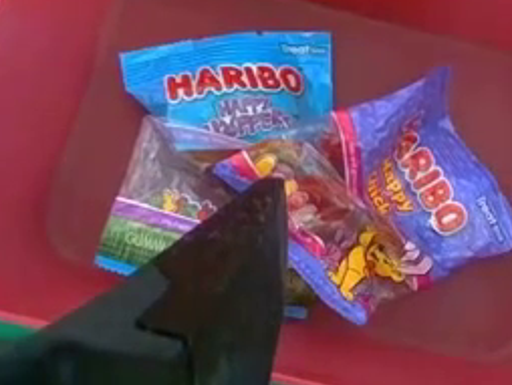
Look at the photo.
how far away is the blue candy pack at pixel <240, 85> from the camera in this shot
21.5 cm.

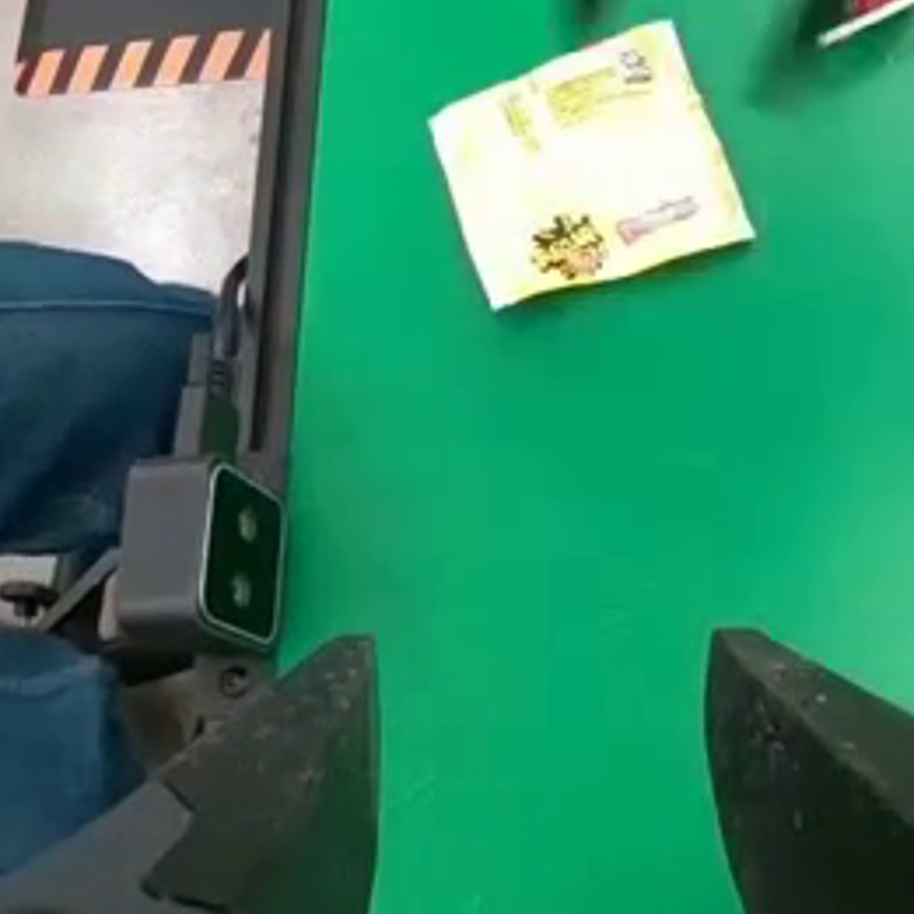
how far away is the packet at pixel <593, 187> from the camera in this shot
33.9 cm.

